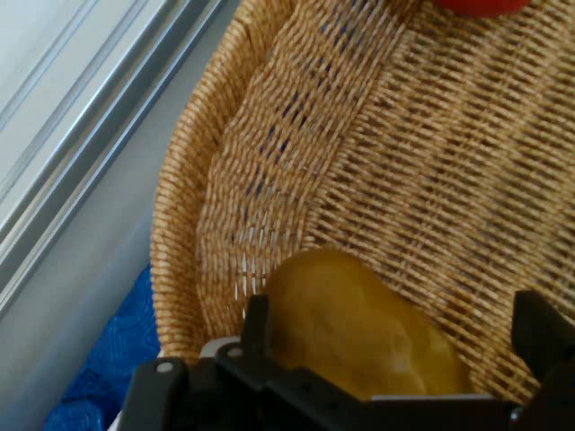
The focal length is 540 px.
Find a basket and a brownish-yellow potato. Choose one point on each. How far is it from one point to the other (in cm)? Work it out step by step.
Basket: at (393, 132), depth ≈ 25.9 cm
Brownish-yellow potato: at (342, 327), depth ≈ 19.5 cm
Offset across the image ≈ 8.6 cm
Depth offset = 25.9 - 19.5 = 6.4 cm
Distance = √(offset across the image² + depth offset²) = √(8.6² + 6.4²) = 10.7 cm
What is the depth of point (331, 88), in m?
0.258
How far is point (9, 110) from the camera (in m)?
0.332
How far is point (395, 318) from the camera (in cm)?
19.3
